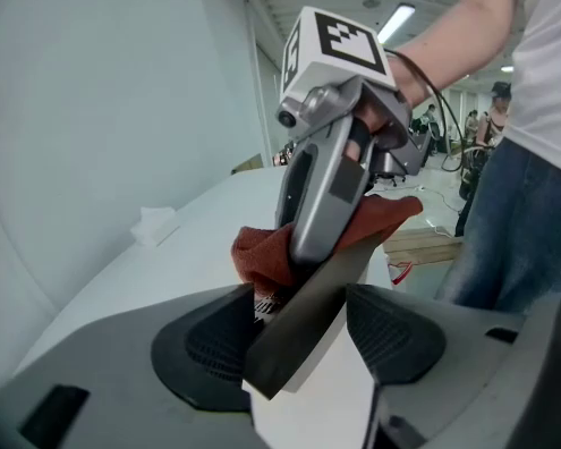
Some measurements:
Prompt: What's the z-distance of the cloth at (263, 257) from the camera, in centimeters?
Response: 9.9

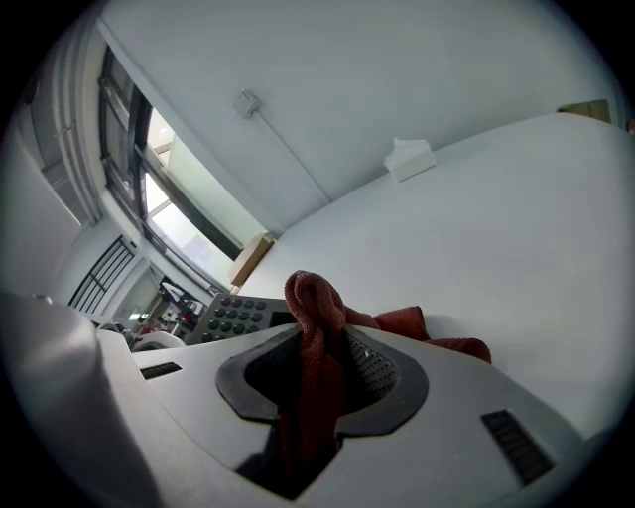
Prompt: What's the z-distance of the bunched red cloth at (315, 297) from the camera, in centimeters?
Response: 10.2

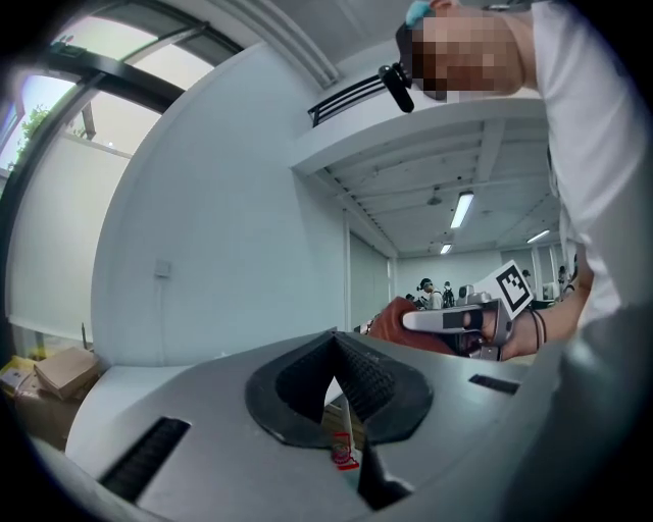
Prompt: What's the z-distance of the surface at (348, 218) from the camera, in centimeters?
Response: 235.6

